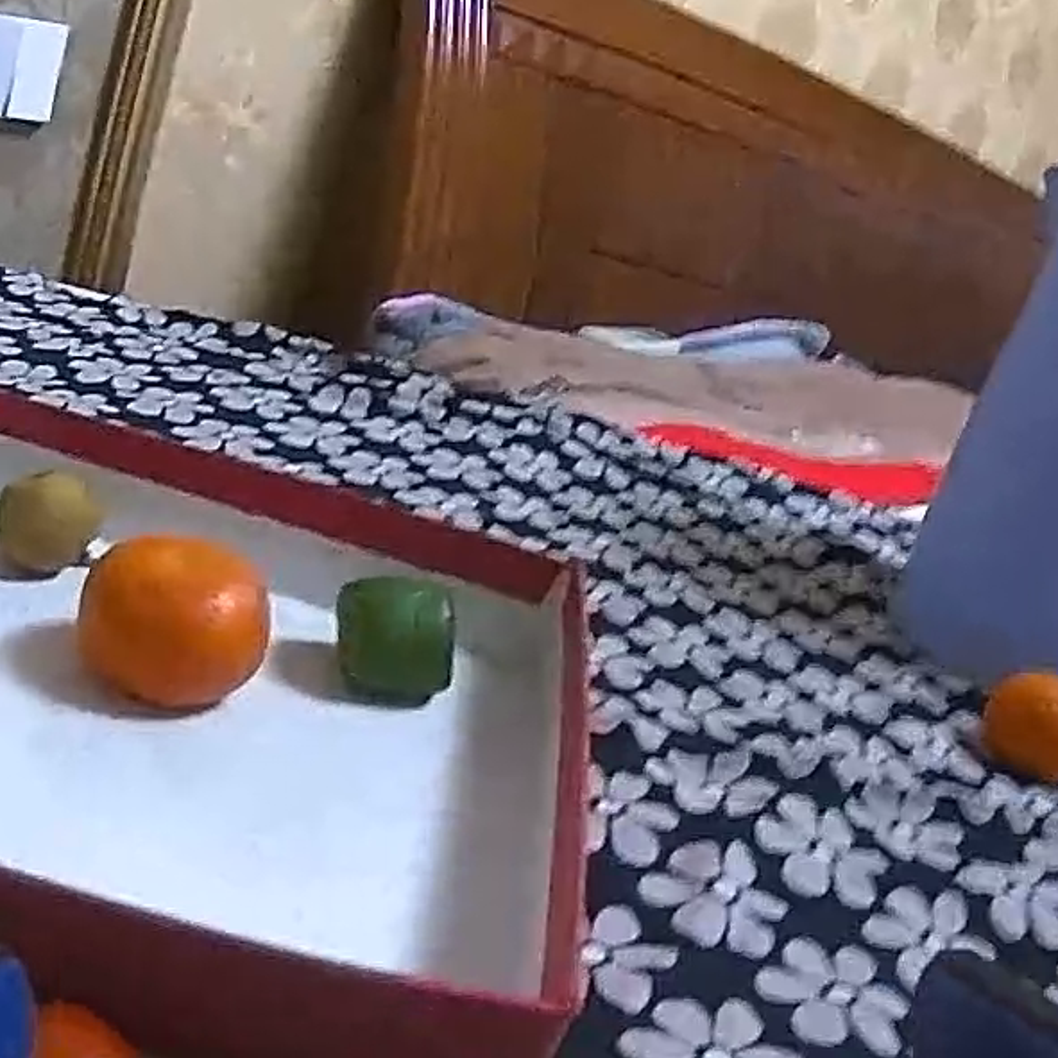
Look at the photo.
Operator: For my lab report, what is the width of the small orange fruit at <178, 611> (millimeters)? Return JSON.
Robot: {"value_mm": 45}
Operator: Please give distance of the black flower-print cloth at <804, 829> from the small orange fruit at <178, 611>. Answer in millimeters. Return JSON.
Robot: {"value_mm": 168}
